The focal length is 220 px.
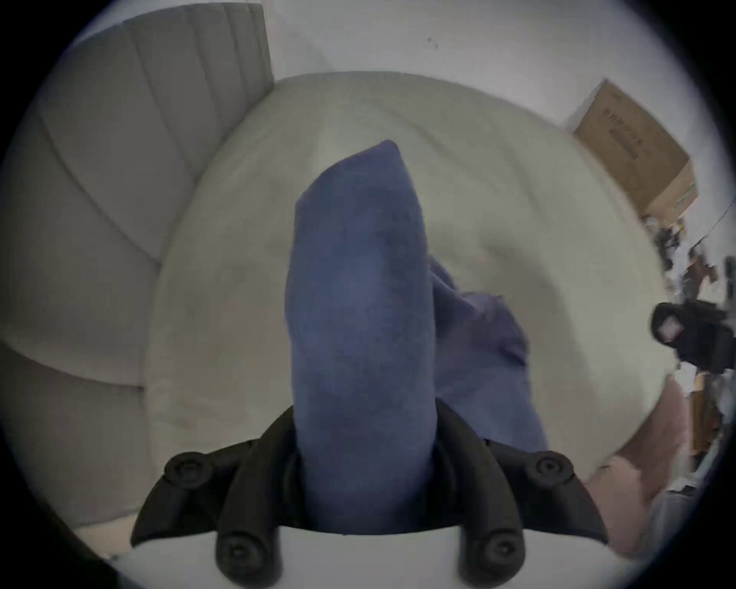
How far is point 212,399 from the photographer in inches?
6.11

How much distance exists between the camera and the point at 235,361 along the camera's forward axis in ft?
0.556

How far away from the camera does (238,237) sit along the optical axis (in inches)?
8.45

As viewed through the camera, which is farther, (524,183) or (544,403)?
(524,183)

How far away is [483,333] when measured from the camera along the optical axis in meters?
0.194

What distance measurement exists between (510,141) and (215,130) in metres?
0.601

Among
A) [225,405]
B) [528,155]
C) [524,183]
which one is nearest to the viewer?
[225,405]

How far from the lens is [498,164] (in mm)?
287

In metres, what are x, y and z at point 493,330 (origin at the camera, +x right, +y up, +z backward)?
(0.124, -0.035, -0.193)

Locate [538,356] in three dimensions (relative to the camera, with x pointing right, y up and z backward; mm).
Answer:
(174, -62, -174)

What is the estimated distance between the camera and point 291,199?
23.5cm

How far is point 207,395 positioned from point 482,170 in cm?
45.5

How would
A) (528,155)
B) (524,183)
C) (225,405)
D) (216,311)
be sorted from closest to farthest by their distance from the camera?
(225,405)
(216,311)
(524,183)
(528,155)

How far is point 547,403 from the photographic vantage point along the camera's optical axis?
0.512ft

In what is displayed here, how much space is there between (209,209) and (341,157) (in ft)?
0.653

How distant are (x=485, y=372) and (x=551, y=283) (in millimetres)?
141

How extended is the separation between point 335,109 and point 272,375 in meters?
0.481

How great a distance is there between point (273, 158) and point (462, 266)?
12.02 inches

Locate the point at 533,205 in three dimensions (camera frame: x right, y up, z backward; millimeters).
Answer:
(253, 138, -253)

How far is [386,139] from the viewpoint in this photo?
290 millimetres

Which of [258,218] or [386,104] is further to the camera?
[386,104]

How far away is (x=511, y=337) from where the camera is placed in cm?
19.0
